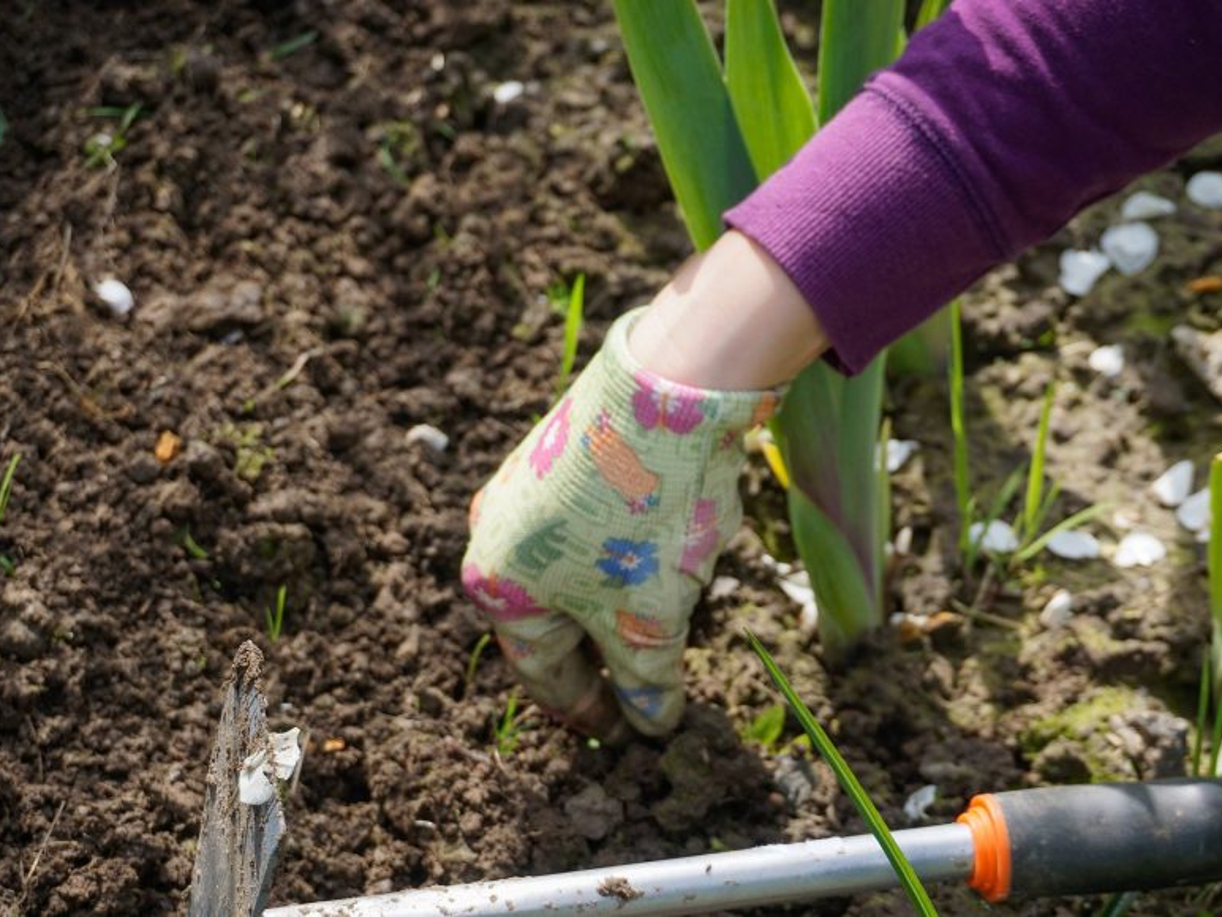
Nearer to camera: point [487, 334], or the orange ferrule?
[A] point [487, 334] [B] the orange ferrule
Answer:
B
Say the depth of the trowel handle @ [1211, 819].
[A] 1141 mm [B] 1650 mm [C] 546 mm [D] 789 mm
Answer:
D
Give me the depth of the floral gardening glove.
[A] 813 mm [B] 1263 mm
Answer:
A
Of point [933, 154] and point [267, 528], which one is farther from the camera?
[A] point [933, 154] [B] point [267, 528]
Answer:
B
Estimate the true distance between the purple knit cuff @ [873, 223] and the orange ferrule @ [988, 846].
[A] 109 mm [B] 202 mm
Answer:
B
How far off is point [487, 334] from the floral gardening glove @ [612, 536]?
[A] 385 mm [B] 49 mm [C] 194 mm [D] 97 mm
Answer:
C
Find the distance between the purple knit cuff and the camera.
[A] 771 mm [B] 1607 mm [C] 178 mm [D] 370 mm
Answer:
A
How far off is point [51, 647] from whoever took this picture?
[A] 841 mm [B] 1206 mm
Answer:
A
